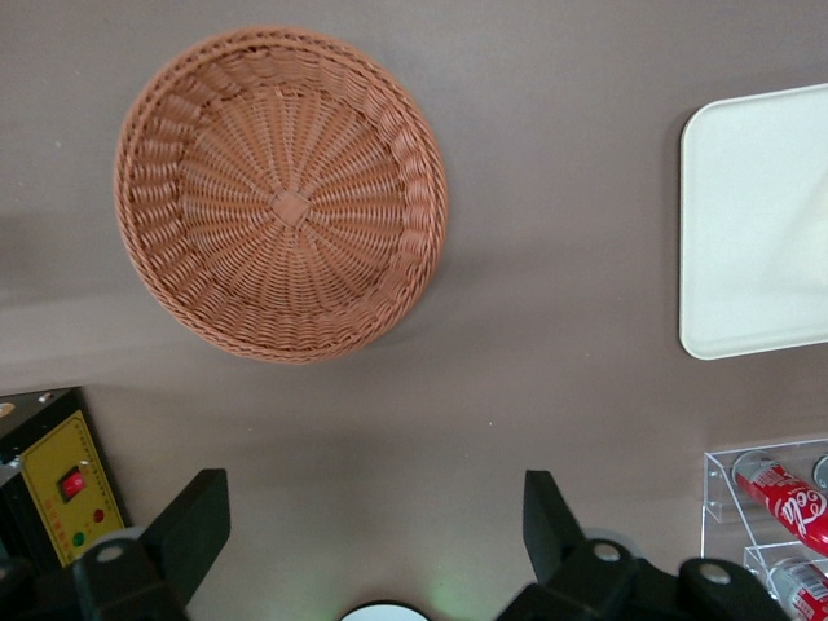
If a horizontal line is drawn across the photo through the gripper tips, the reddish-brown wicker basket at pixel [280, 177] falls above it.
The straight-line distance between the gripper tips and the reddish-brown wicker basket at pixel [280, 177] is 389 millimetres.
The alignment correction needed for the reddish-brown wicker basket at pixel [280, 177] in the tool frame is 119 millimetres left and 131 millimetres up.
